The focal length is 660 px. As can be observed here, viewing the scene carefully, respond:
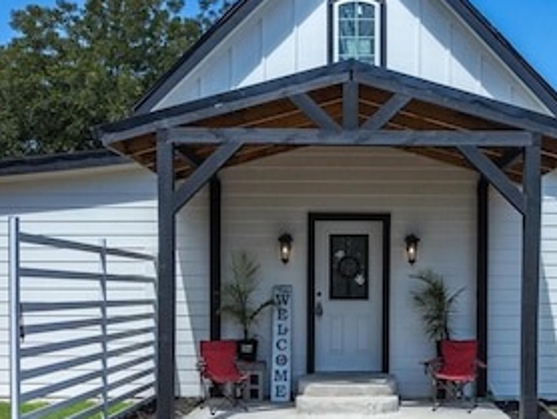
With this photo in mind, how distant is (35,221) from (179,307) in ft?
7.04

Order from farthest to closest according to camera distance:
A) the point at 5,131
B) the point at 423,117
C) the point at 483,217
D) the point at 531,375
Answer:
the point at 5,131
the point at 483,217
the point at 423,117
the point at 531,375

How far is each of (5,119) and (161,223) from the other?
22851 mm

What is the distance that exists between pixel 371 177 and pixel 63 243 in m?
4.41

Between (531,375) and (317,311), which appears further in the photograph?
(317,311)

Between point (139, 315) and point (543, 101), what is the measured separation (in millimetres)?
6386

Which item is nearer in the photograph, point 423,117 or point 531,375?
point 531,375

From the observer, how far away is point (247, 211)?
905 cm

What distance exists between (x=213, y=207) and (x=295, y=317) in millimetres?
1828

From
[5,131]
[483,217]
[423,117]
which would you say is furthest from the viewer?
[5,131]

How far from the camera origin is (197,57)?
991 centimetres

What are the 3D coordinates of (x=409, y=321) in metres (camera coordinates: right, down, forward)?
(1.78, 1.52, 8.67)

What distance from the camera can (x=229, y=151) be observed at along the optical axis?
6.42 metres

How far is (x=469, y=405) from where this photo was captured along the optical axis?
25.1 feet

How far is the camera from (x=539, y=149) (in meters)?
6.25

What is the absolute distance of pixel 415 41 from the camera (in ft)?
31.9

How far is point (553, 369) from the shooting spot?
324 inches

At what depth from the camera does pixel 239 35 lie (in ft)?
32.5

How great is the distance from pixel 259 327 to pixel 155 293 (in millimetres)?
1490

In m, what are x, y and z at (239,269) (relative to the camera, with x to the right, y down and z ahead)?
(-0.50, 0.83, 8.94)

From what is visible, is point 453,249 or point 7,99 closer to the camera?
point 453,249

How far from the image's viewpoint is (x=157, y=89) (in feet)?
33.0

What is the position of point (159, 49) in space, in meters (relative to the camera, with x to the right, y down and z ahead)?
(-4.91, -6.67, 30.36)
